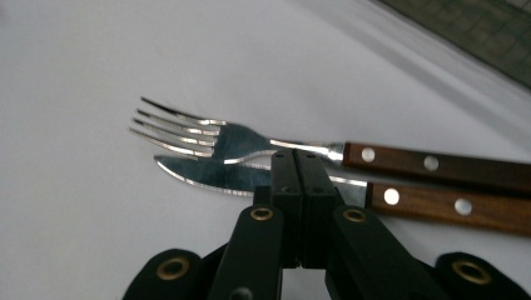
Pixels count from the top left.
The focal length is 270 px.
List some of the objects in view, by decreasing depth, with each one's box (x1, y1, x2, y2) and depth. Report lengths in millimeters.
1. fork with wooden handle: [130, 98, 531, 195], 147 mm
2. knife with wooden handle: [342, 142, 531, 195], 115 mm
3. knife with wooden handle: [154, 155, 531, 235], 107 mm

